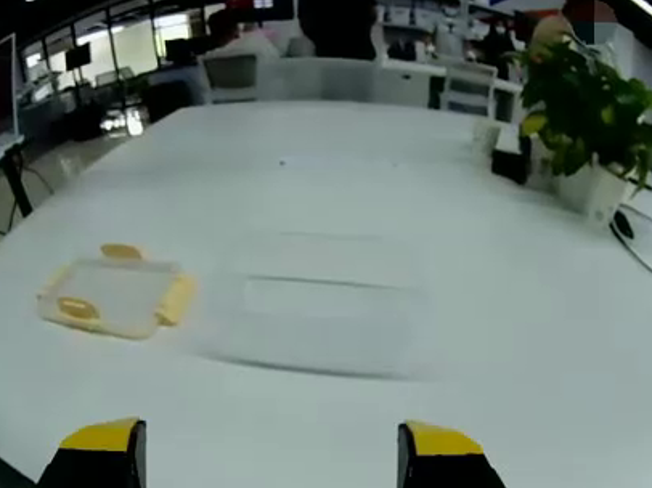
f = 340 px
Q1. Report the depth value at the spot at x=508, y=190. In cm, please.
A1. roughly 57cm

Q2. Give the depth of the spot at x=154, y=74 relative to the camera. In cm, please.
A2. roughly 397cm

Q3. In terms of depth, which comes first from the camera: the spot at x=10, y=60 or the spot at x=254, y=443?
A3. the spot at x=254, y=443

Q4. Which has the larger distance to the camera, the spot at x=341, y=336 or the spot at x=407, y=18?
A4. the spot at x=407, y=18

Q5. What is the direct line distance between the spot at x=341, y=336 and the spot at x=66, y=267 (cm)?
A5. roughly 37cm

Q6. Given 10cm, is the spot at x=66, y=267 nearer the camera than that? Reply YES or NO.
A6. NO

